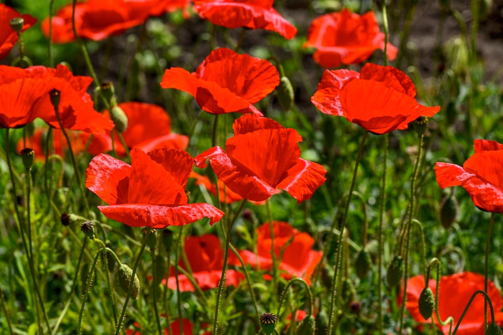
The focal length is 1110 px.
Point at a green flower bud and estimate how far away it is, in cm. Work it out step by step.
Pixel: (126, 280)
Opposite edges: (119, 266), (137, 297)
Apparent size = sqrt((137 - 119)**2 + (297 - 266)**2) = 36 px
Real size ~ 2.0 cm
Distance = focal length * real size / apparent size = 1110 * 2.0 / 36 = 61.7 cm
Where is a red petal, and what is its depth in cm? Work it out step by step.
Pixel: (161, 214)
Opposite edges: (103, 213), (223, 214)
Apparent size = sqrt((223 - 103)**2 + (214 - 213)**2) = 120 px
Real size ~ 6.0 cm
Distance = focal length * real size / apparent size = 1110 * 6.0 / 120 = 55.5 cm
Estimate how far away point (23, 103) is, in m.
0.634
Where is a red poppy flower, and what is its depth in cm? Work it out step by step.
Pixel: (147, 189)
Opposite edges: (85, 174), (222, 212)
Apparent size = sqrt((222 - 85)**2 + (212 - 174)**2) = 142 px
Real size ~ 7.4 cm
Distance = focal length * real size / apparent size = 1110 * 7.4 / 142 = 57.8 cm
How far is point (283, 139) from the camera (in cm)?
58.9
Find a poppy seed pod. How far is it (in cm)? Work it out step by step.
Pixel: (285, 93)
Opposite edges: (283, 76), (286, 111)
Apparent size = sqrt((286 - 283)**2 + (111 - 76)**2) = 35 px
Real size ~ 2.4 cm
Distance = focal length * real size / apparent size = 1110 * 2.4 / 35 = 76.1 cm
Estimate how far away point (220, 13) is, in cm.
72.5
